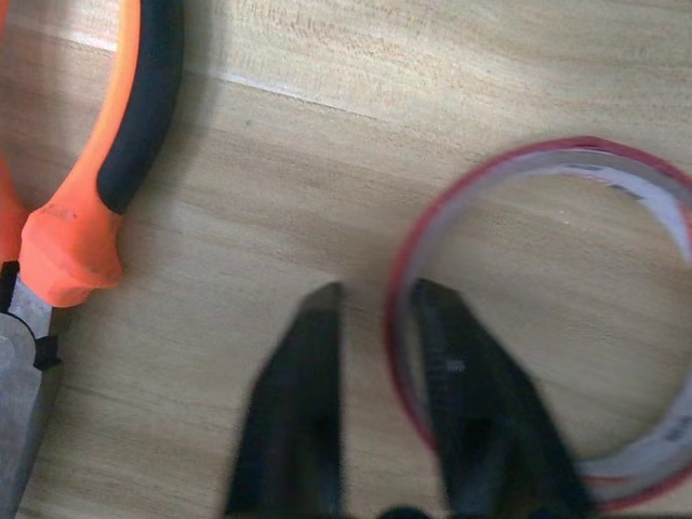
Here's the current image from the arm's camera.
Q1. From this vantage point, how far off is the red tape at column 562, row 314? It may not be in the frame, in which case answer 'missing'.
A1. 11.0 centimeters

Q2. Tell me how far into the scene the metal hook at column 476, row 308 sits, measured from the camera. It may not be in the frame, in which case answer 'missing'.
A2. missing

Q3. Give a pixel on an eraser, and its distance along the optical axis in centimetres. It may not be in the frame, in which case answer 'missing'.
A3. missing

Q4. Quick one: depth of the spot at pixel column 504, row 42?
A4. 9.8 centimeters

